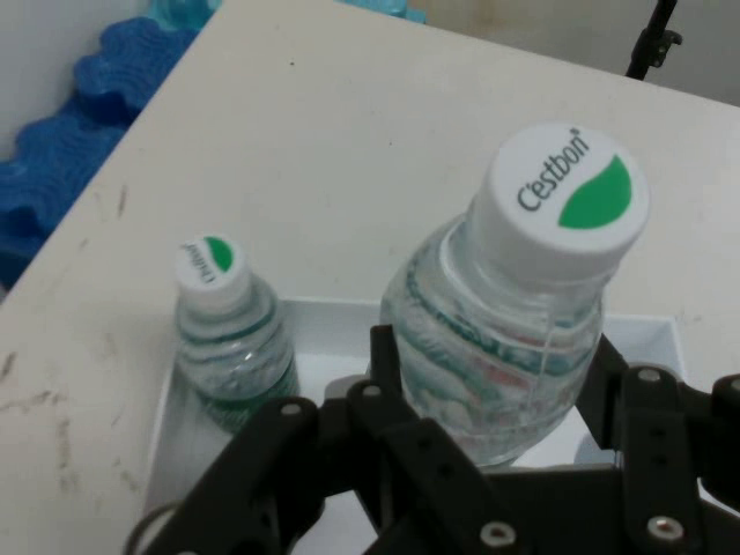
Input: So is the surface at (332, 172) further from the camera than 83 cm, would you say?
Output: no
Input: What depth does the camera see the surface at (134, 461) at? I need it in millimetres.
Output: Roughly 440 mm.
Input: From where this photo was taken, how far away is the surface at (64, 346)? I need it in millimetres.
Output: Maybe 477 mm.
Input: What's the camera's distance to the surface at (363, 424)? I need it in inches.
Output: 5.2 in or so.
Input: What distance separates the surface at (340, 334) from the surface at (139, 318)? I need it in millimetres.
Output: Roughly 148 mm.
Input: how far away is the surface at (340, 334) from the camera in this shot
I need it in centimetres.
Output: I'd estimate 44.8 cm.
